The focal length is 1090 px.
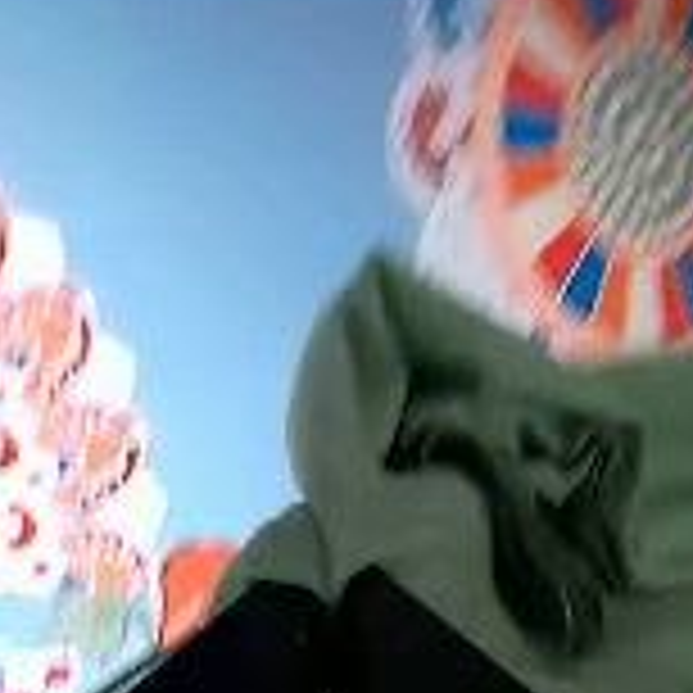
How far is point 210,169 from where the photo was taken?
48.5 cm

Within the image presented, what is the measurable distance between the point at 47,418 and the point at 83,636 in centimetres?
9.6

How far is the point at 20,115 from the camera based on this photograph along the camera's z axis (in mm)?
447

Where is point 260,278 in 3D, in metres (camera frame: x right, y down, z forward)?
(-0.039, -0.031, 0.498)

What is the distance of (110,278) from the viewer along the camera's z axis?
18.45 inches

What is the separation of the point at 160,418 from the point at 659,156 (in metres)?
0.298

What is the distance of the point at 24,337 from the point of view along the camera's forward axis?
454 millimetres

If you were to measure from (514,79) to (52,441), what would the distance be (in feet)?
0.950

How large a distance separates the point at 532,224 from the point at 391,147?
86 millimetres

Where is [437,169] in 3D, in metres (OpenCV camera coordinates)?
(0.044, -0.085, 0.533)

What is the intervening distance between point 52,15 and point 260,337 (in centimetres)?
16.5

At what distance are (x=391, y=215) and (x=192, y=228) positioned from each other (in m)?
0.099

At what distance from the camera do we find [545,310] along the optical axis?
0.557 metres

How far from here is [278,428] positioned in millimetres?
502

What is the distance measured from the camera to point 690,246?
59.5cm

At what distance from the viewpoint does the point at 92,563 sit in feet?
1.529

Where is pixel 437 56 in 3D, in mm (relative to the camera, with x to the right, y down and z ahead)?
(43, -140, 534)

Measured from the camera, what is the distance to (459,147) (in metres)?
0.538
